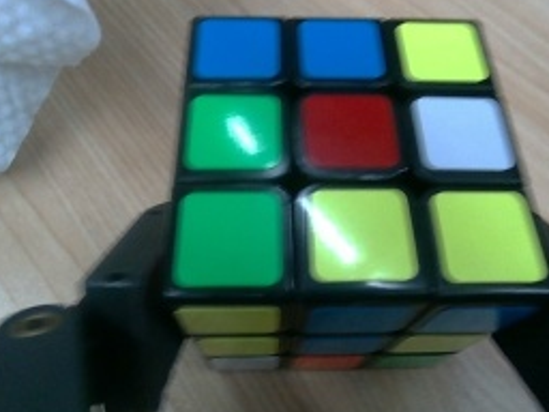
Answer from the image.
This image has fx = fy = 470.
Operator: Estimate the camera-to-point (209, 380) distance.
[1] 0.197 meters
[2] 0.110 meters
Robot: 2
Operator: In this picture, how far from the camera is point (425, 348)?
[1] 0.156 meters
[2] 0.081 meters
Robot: 2
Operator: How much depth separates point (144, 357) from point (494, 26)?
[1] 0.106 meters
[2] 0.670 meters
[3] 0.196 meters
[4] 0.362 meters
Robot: 1
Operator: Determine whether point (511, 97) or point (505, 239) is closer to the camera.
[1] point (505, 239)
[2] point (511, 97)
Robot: 1
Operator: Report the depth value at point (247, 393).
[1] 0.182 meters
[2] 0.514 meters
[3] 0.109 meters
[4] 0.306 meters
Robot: 3
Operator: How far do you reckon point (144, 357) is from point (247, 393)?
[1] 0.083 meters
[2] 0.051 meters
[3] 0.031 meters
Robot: 2
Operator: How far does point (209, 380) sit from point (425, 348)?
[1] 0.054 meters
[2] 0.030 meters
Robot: 1
